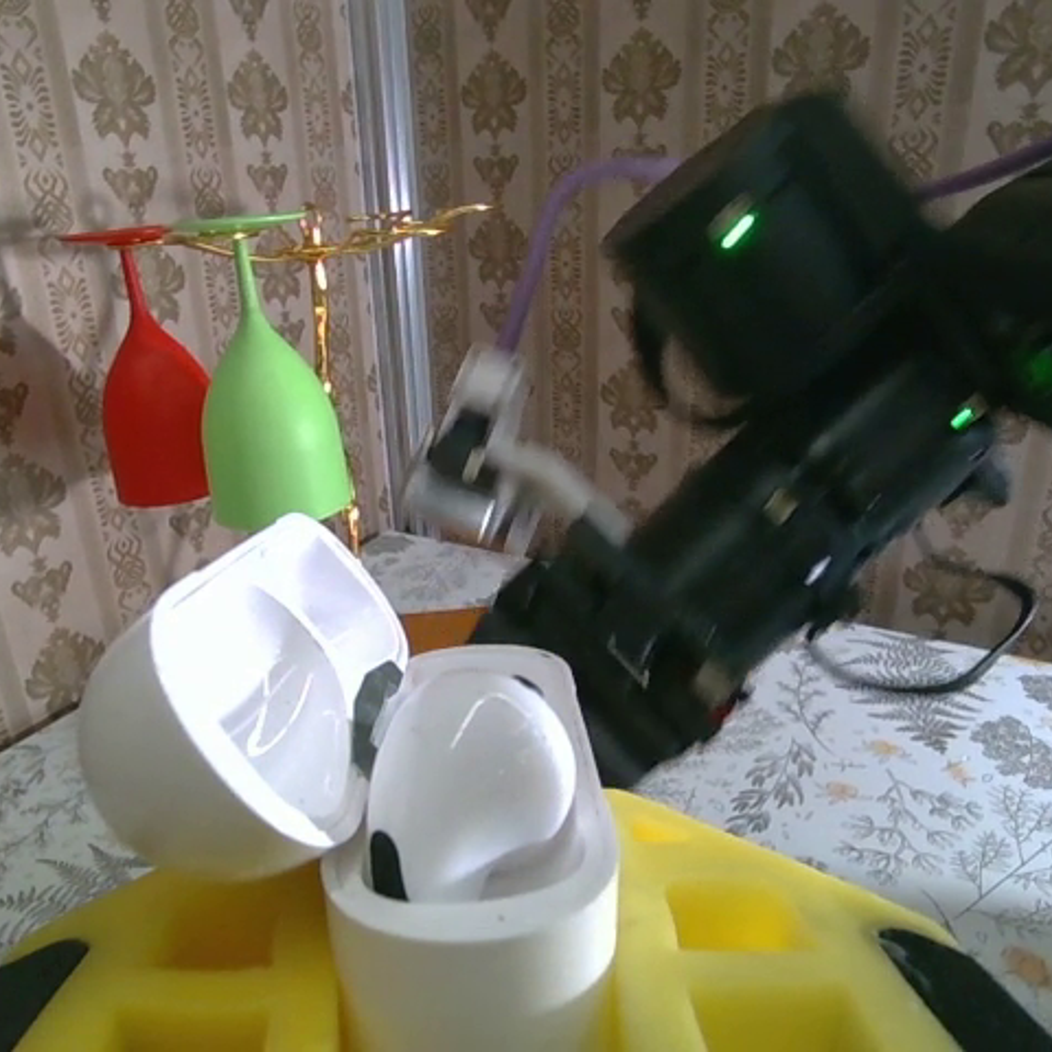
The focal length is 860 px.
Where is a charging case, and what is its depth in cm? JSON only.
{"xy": [191, 733], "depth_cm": 5.0}
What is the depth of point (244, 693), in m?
0.063
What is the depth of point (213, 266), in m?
0.713
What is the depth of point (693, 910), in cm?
6.8
